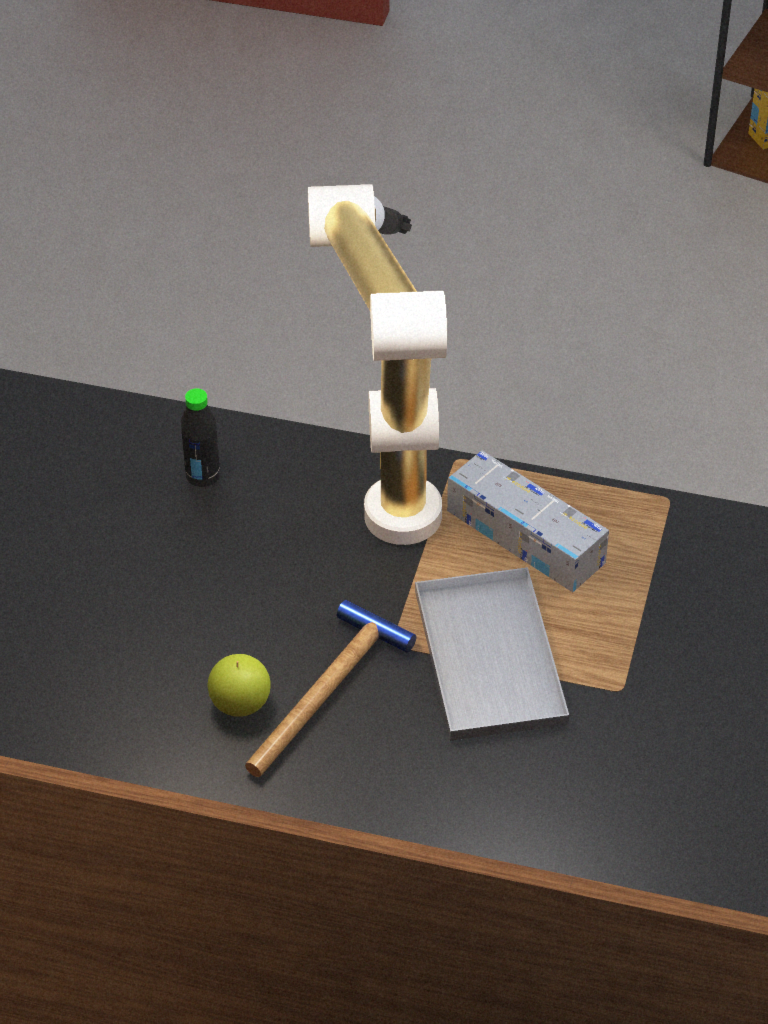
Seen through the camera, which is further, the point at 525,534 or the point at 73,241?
the point at 73,241

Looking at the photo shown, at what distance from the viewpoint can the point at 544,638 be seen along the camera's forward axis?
3.12 metres

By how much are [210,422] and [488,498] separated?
0.40 m

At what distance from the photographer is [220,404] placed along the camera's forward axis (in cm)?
446.8

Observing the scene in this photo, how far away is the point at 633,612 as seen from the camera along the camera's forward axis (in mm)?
3169

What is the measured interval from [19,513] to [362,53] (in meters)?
2.23

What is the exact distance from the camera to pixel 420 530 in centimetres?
323.5

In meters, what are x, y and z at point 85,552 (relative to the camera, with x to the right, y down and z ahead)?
(-0.412, 0.056, 3.248)

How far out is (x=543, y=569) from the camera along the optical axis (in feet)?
10.53

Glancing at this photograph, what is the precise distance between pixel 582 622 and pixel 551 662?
93mm

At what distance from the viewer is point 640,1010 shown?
2423 millimetres

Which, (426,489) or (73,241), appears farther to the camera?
(73,241)

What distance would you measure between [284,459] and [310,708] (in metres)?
0.47

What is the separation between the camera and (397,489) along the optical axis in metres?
3.20

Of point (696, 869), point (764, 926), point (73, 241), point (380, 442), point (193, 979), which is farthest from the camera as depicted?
point (73, 241)

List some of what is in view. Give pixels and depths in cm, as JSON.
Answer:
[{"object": "tray", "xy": [490, 654], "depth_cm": 311.6}, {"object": "bottle", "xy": [199, 440], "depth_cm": 326.3}]

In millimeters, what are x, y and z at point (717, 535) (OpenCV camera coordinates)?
(463, 33, 3265)

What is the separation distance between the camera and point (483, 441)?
4399 millimetres
